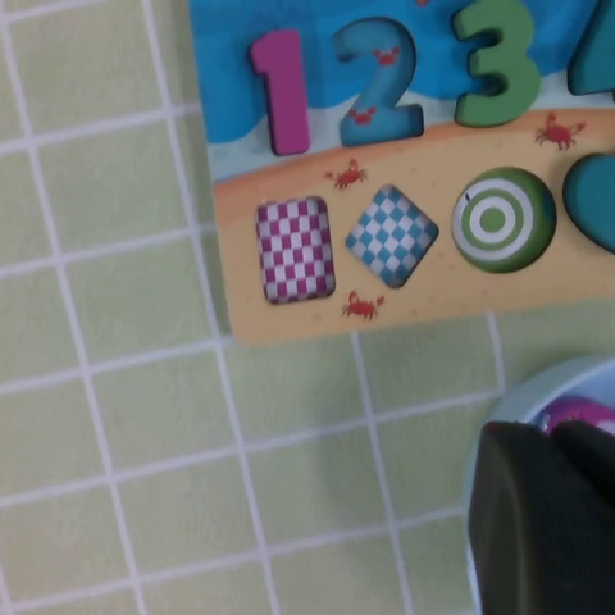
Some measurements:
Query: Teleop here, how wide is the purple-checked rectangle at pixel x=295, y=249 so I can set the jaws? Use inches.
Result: For the purple-checked rectangle at pixel x=295, y=249, the width is 0.9 in.
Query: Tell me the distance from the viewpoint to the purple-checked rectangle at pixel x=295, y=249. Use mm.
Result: The purple-checked rectangle at pixel x=295, y=249 appears at a camera distance of 255 mm.
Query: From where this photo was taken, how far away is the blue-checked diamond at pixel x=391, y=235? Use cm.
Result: The distance from the camera to the blue-checked diamond at pixel x=391, y=235 is 25.4 cm.
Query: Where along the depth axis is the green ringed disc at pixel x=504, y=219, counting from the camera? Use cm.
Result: Measured from the camera, the green ringed disc at pixel x=504, y=219 is 25.5 cm away.
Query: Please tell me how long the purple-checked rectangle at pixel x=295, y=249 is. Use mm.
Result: From one end to the other, the purple-checked rectangle at pixel x=295, y=249 is roughly 33 mm.
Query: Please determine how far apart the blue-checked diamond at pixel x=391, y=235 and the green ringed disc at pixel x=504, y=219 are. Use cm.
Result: Taking depth into account, the blue-checked diamond at pixel x=391, y=235 and the green ringed disc at pixel x=504, y=219 are 3.7 cm apart.
